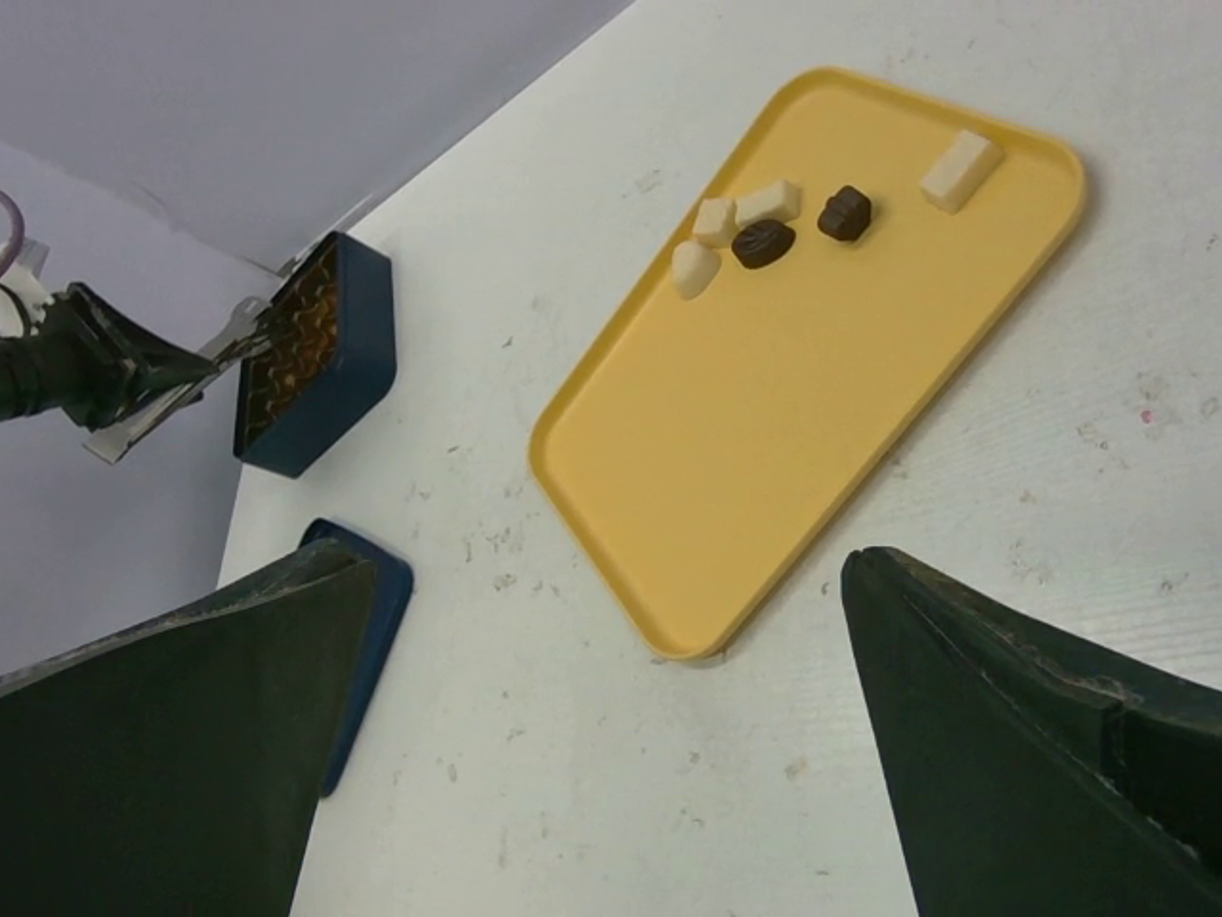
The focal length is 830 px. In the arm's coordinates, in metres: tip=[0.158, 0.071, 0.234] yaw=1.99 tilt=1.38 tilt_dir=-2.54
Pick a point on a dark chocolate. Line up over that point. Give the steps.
Dark chocolate: at (762, 243)
Where the gripper would land: (1026, 703)
Error right in the picture ≈ -0.088 m
Error up in the picture ≈ 0.257 m
Picture right, in the arm's axes = (cos(yaw), sin(yaw)) = (cos(1.99), sin(1.99)) = (-0.407, 0.913)
Picture up, in the arm's axes = (-sin(yaw), cos(yaw)) = (-0.913, -0.407)
Move = error right · picture right + error up · picture up = -0.088 · (-0.407, 0.913) + 0.257 · (-0.913, -0.407) = (-0.199, -0.185) m
New position = tip + move = (0.158, 0.071) + (-0.199, -0.185) = (-0.041, -0.114) m
Length of the move = √((-0.199)² + (-0.185)²) = 0.272 m
Lined up before the move (within 0.02 m)? 0.272 ≥ 0.02, so no
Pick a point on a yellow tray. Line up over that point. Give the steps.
Yellow tray: at (745, 392)
Where the gripper would land: (1026, 703)
Error right in the picture ≈ -0.113 m
Error up in the picture ≈ 0.176 m
Picture right, in the arm's axes = (cos(yaw), sin(yaw)) = (cos(1.99), sin(1.99)) = (-0.407, 0.913)
Picture up, in the arm's axes = (-sin(yaw), cos(yaw)) = (-0.913, -0.407)
Move = error right · picture right + error up · picture up = -0.113 · (-0.407, 0.913) + 0.176 · (-0.913, -0.407) = (-0.115, -0.175) m
New position = tip + move = (0.158, 0.071) + (-0.115, -0.175) = (0.043, -0.104) m
Length of the move = √((-0.115)² + (-0.175)²) = 0.209 m
Lined up before the move (within 0.02 m)? 0.209 ≥ 0.02, so no
